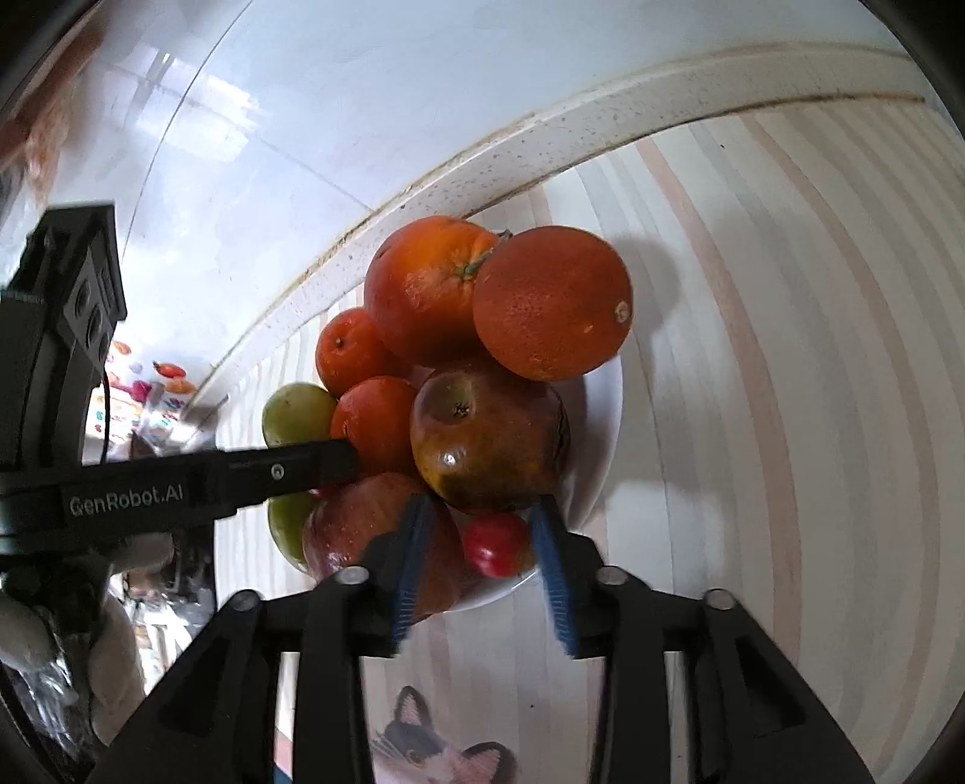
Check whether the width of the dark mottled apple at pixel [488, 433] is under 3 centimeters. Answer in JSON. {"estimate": false}
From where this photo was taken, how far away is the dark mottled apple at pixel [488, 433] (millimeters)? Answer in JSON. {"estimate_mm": 116}
